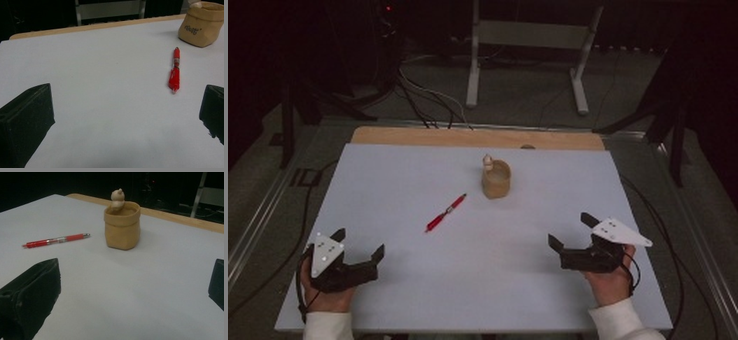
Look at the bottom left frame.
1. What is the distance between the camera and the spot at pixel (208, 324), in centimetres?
18.6 centimetres
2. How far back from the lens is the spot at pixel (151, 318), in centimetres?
19.9 centimetres
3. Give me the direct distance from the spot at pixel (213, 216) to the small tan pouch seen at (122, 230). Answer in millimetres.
1958 millimetres
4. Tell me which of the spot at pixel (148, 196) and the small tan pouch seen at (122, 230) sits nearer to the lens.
The small tan pouch seen at (122, 230)
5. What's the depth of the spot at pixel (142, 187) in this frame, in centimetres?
171.1 centimetres
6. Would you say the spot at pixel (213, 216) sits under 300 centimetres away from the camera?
Yes
